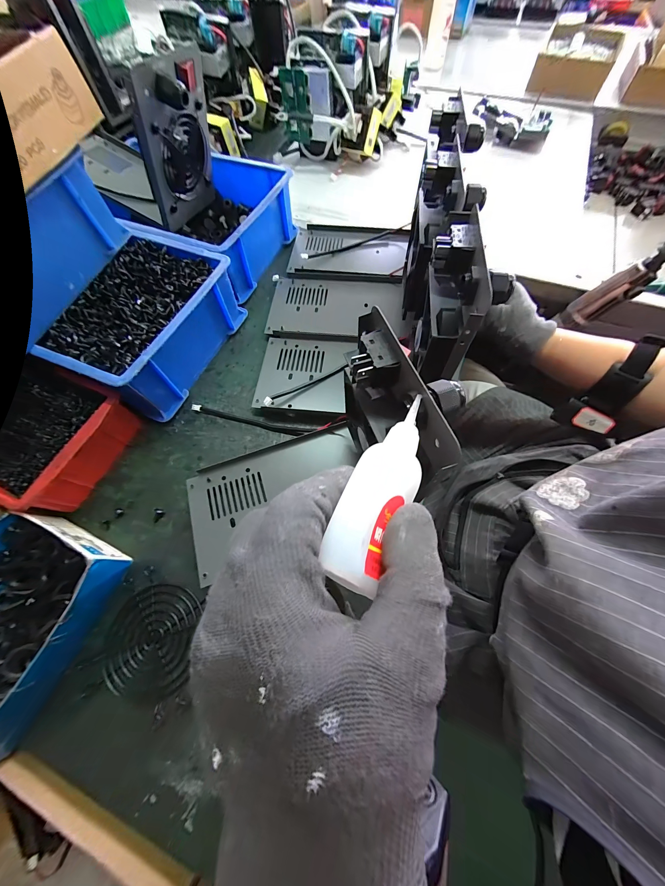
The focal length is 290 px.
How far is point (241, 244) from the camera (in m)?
0.388
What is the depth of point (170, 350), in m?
0.310
